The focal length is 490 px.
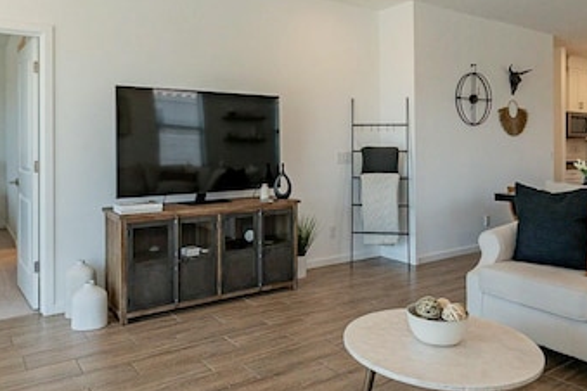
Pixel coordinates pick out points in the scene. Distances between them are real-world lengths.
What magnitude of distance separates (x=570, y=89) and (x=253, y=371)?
7.06 meters

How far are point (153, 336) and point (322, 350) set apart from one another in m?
1.11

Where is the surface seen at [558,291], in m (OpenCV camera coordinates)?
(1.43, 0.50, 2.76)

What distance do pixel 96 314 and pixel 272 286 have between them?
4.58 ft

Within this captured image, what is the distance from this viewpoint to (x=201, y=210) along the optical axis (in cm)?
369

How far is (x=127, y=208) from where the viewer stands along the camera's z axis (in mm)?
3531

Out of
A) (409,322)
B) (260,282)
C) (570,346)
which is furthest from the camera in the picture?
(260,282)

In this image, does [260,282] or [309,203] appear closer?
[260,282]

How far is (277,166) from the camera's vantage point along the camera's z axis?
4.34m

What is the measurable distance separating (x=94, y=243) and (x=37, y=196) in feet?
1.77

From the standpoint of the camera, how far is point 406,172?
17.0 feet

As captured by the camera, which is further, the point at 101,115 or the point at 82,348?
the point at 101,115

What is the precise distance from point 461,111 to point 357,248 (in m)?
1.92

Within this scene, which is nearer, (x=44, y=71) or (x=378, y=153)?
(x=44, y=71)

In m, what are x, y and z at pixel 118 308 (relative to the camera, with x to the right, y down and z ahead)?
(-1.22, 0.77, 3.54)

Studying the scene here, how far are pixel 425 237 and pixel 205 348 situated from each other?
9.59 ft

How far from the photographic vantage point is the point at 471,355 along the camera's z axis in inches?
79.2

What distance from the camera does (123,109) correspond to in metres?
3.55

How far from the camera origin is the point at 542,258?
3.13 metres

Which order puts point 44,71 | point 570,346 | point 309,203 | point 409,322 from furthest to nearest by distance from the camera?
point 309,203 → point 44,71 → point 570,346 → point 409,322

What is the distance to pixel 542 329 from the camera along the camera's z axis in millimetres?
2921

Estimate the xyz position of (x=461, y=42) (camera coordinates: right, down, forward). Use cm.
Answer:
(189, -174, 542)

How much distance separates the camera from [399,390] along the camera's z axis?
2617 millimetres
